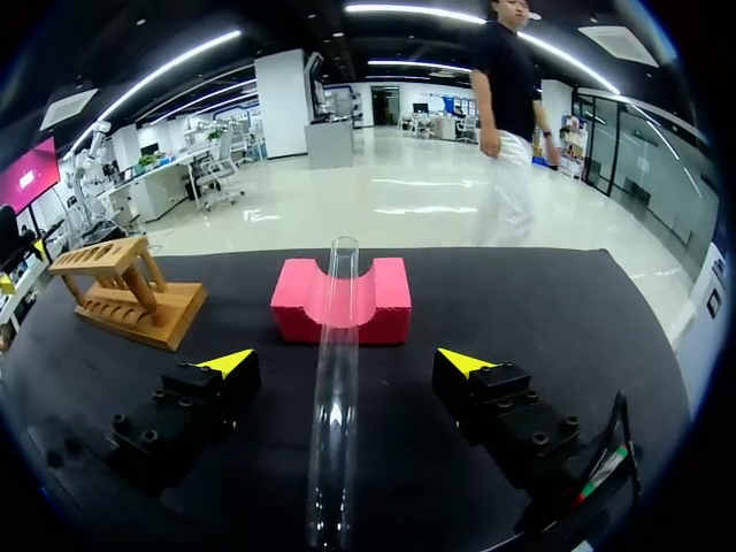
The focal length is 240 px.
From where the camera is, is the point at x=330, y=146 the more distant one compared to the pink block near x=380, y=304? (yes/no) yes
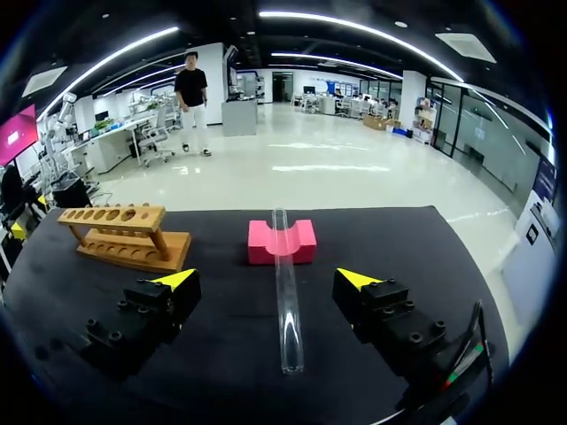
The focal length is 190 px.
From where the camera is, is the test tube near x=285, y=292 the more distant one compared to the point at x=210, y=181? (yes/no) no
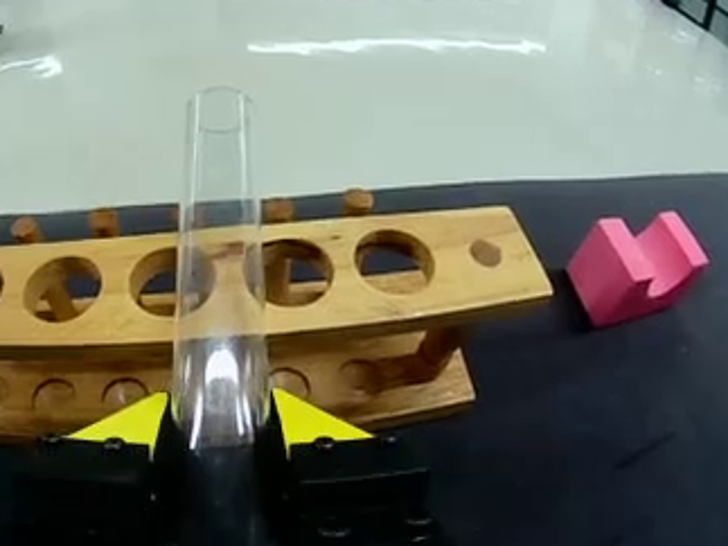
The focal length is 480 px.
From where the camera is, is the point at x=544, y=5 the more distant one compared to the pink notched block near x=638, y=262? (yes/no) yes
